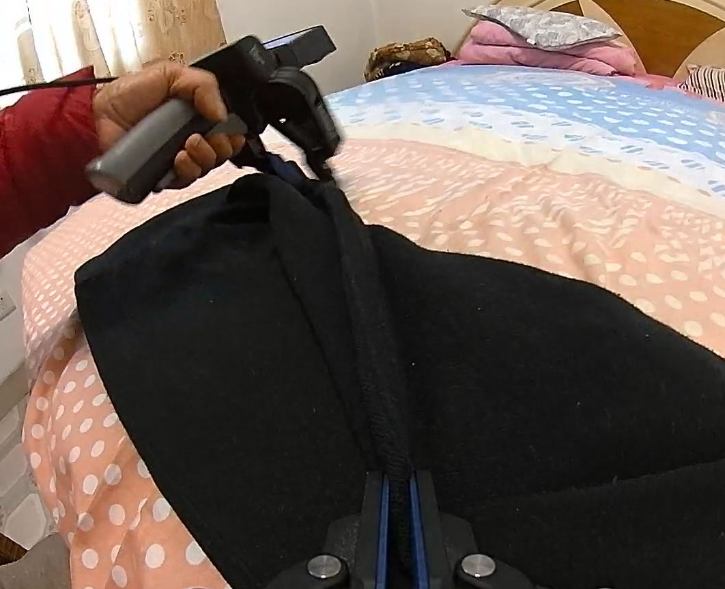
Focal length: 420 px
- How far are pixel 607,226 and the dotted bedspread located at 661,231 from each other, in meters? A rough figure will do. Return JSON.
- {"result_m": 0.04}
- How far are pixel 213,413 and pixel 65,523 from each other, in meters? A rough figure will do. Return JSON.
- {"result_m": 0.12}
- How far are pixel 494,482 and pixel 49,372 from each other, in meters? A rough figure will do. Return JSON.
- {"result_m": 0.30}
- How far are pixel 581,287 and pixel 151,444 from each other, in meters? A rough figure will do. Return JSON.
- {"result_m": 0.21}
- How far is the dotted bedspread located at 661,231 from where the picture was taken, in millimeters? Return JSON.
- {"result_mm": 217}
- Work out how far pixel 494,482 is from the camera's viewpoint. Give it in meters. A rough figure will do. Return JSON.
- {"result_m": 0.13}
